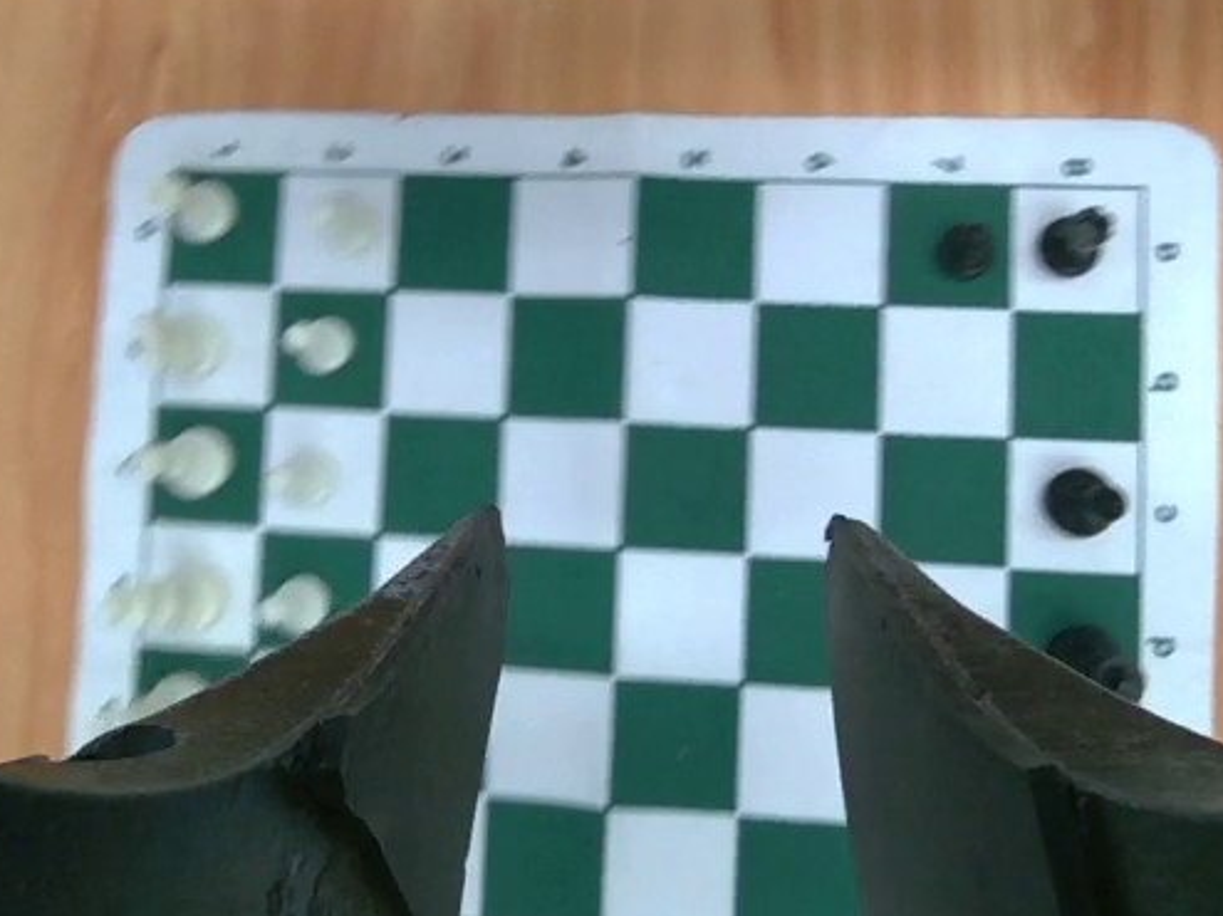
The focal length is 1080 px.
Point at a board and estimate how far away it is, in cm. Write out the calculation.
Position in the image: (682, 332)
Endpoints: (86, 551), (1213, 560)
Size in the image = sqrt((1213 - 86)^2 + (560 - 551)^2) = 1127 px
True size ≈ 33.5 cm
Depth = focal length * true size / size in the image = 1080 * 33.5 / 1127 = 32.1 cm
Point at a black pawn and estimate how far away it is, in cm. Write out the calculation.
Position in the image: (1083, 229)
Endpoints: (1043, 260), (1113, 224)
Size in the image = sqrt((1113 - 1043)^2 + (260 - 224)^2) = 79 px
True size ≈ 2.1 cm
Depth = focal length * true size / size in the image = 1080 * 2.1 / 79 = 28.7 cm
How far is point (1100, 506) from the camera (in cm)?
29.1
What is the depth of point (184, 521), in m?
0.33
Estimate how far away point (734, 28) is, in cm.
32.5
